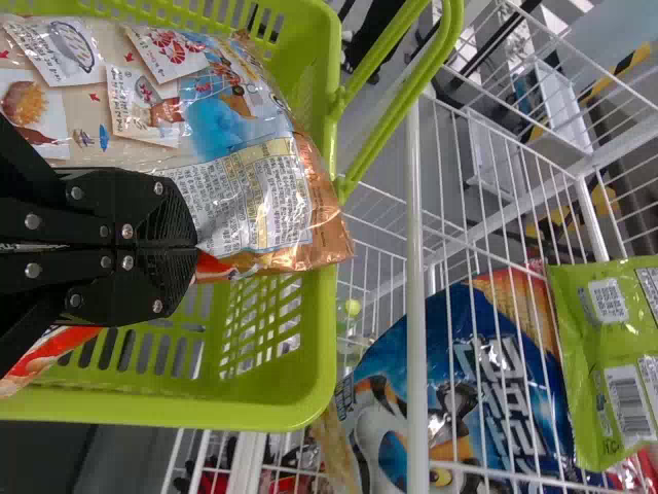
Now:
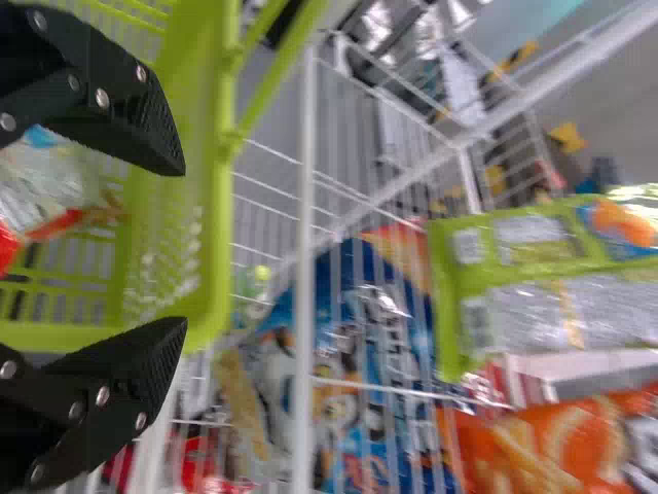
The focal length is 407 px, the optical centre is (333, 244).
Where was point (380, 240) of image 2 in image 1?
[493, 288]
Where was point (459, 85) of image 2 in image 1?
[558, 101]
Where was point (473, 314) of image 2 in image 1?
[619, 387]
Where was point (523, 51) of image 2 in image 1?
[636, 57]
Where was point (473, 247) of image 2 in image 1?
[614, 303]
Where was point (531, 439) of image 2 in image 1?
out of view
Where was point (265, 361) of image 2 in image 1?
[361, 413]
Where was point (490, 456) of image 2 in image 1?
out of view
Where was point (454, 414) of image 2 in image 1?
out of view
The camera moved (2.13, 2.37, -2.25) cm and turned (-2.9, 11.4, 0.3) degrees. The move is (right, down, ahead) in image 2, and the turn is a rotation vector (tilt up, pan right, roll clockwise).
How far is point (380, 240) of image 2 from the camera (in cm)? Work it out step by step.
Same point in image 1: (493, 288)
Lens distortion: small
With the camera's turn undone = (493, 288) rotated by (2.9, -11.4, -0.3) degrees = (405, 265)
Shift in x = 405 - 380 = 25 px
Pixels from centre = 405 - 333 = 72 px
Depth = (focal length * move right - pixels from centre * move ahead) / shift = (407 * 2.13 - 72 * (-2.25)) / 25 = (866.91 - (-162)) / 25 = 1028.91 / 25 = 41.2 cm
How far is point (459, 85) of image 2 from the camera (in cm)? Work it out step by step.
Same point in image 1: (558, 101)
Lens distortion: small
With the camera's turn undone = (558, 101) rotated by (2.9, -11.4, -0.3) degrees = (464, 90)
Shift in x = 464 - 459 = 5 px, too small to triangulate
Estimated depth: about 191.5 cm
